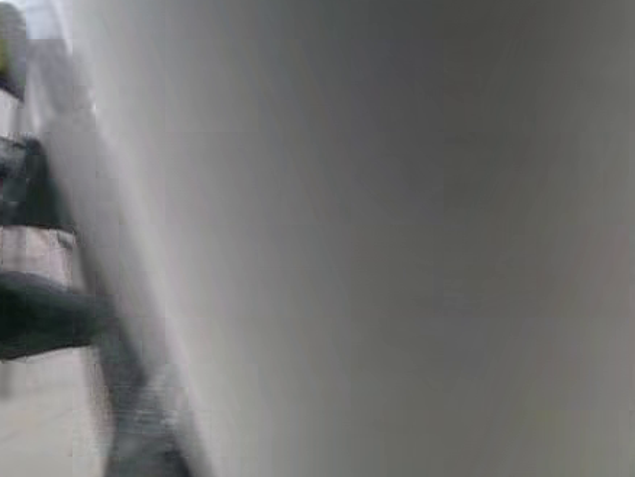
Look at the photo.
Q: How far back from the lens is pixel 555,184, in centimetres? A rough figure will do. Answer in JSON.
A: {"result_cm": 4}
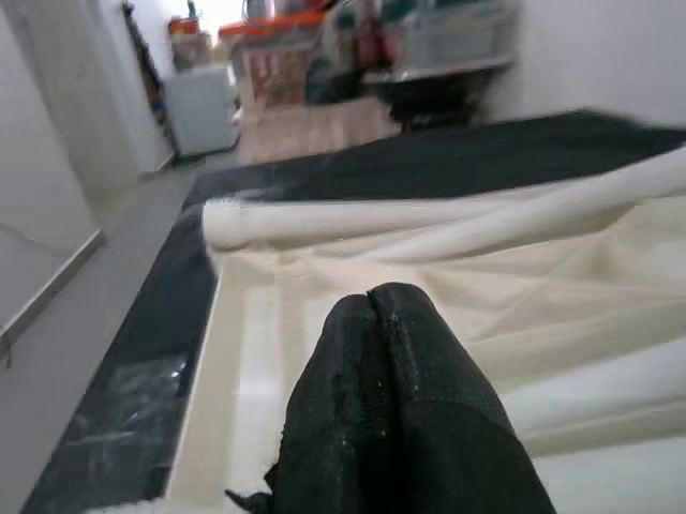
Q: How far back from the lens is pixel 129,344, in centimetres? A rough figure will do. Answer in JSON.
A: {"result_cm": 34}
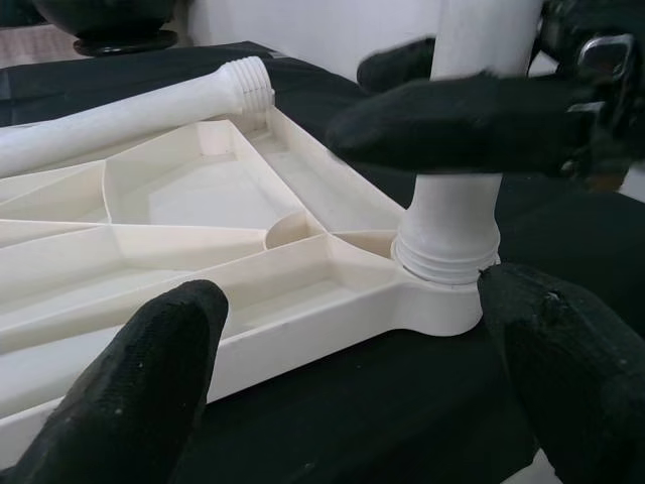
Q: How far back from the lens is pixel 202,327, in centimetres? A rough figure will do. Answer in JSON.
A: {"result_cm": 9}
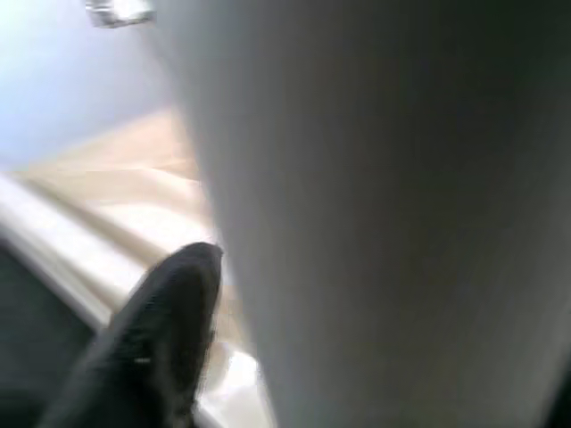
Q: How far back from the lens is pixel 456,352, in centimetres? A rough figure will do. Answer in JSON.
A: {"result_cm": 6}
